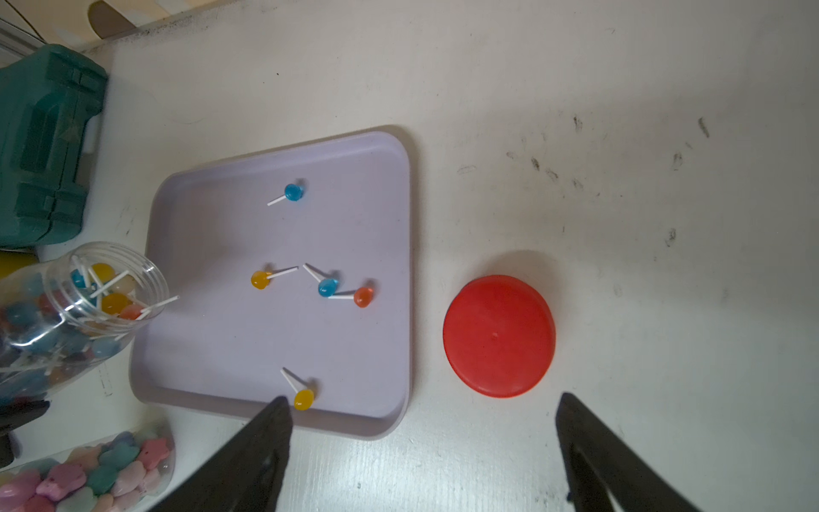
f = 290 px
**If a cursor moved straight across the picture from right to left, would it pass the jar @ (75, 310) before the red lid? Format: JSON**
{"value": "no"}

**If I'm facing the camera, should I look to my left or right of the red lid to find the jar? Format: JSON**
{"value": "right"}

